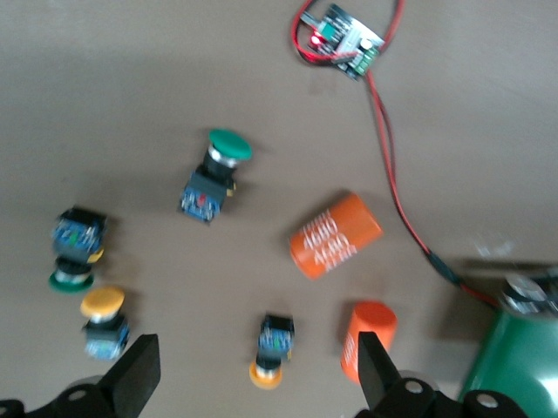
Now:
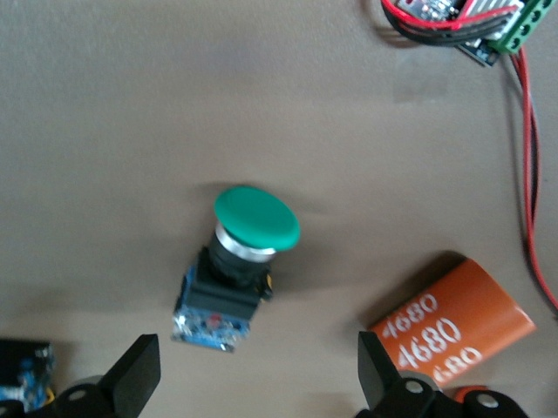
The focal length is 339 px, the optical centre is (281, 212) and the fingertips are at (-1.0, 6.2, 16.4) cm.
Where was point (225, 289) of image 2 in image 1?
[209, 179]
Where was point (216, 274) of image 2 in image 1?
[205, 172]
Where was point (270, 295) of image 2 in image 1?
[233, 193]
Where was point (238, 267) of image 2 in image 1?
[217, 168]
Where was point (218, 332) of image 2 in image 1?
[202, 209]
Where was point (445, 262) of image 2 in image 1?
[338, 194]
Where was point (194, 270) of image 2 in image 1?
[194, 172]
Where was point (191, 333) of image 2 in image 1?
[188, 208]
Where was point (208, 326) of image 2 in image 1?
[198, 205]
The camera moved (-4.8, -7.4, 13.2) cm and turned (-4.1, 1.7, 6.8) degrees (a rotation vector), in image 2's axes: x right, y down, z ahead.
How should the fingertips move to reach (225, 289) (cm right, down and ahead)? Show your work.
Same point in image 1: (209, 179)
Lens distortion: small
Corrected for the turn = (209, 179) rotated by (4.1, -1.7, -6.8) degrees = (193, 164)
Disparity in y = 164 - 289 = -125 px
Pixels from centre = 164 - 212 = -48 px
Depth = (focal length · move down - pixels from centre · move ahead) / disparity = (339 · (-7.4) - (-48) · 13.2) / (-125) = (-2508.6 - (-633.6)) / (-125) = -1875 / (-125) = 15.0 cm
Right of the camera = (x - centre x) · depth / focal length = (225 - 281) · 15.0 / 339 = -2.5 cm
Down from the camera = (y - centre y) · depth / focal length = (289 - 212) · 15.0 / 339 = 3.4 cm
Offset = (right, down, depth) - fingertips = (-2.5, 3.4, 15.0) - (-1.0, 6.2, 16.4) = (-1.5, -2.8, -1.4) cm
Would the fingertips close on that exact spot? no
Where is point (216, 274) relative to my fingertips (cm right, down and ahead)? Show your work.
Same point in image 1: (205, 172)
Lens distortion: small
Corrected for the turn = (205, 172) rotated by (4.1, -1.7, -6.8) degrees = (188, 157)
Disparity in y = 157 - 274 = -117 px
Pixels from centre = 157 - 212 = -55 px
Depth = (focal length · move down - pixels from centre · move ahead) / disparity = (339 · (-7.4) - (-55) · 13.2) / (-117) = (-2508.6 - (-726)) / (-117) = -1782.6 / (-117) = 15.2 cm
Right of the camera = (x - centre x) · depth / focal length = (216 - 281) · 15.2 / 339 = -2.9 cm
Down from the camera = (y - centre y) · depth / focal length = (274 - 212) · 15.2 / 339 = 2.8 cm
Offset = (right, down, depth) - fingertips = (-2.9, 2.8, 15.2) - (-1.0, 6.2, 16.4) = (-1.9, -3.4, -1.2) cm
Would the fingertips close on that exact spot? no
